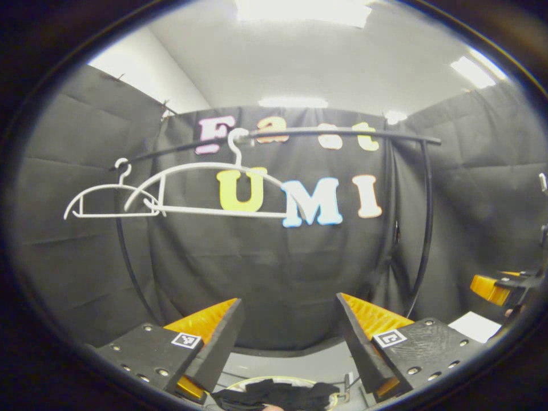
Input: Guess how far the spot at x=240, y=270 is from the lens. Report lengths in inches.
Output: Approximately 36.4 in.
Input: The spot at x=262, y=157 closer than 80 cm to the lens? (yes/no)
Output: No
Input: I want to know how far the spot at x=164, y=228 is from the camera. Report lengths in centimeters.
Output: The spot at x=164, y=228 sits about 103.8 cm away.
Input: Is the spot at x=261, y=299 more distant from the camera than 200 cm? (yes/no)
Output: No
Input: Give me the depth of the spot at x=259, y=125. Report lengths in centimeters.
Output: Estimated at 111.9 cm.
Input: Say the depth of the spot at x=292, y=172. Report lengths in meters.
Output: It's about 1.001 m away.
